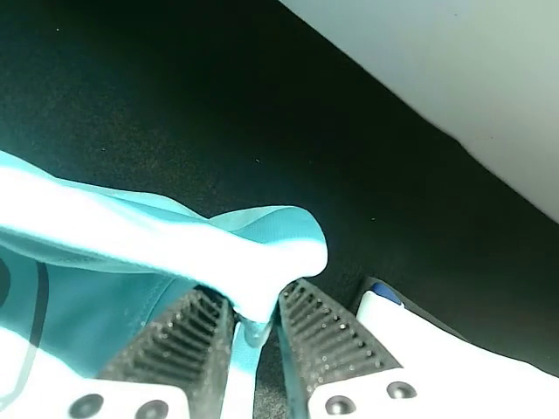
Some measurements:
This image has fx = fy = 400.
> i need the depth for the spot at pixel (332, 281)
(Unit: inches)
10.4 inches
> i need the depth for the spot at pixel (114, 23)
(Unit: inches)
10.0 inches
> i need the depth for the spot at pixel (92, 166)
(Unit: inches)
9.1 inches
> i need the depth for the spot at pixel (514, 225)
(Unit: inches)
13.2 inches
> i need the depth for the spot at pixel (60, 346)
(Unit: inches)
8.0 inches
> i need the depth for the spot at pixel (456, 175)
(Unit: inches)
12.8 inches
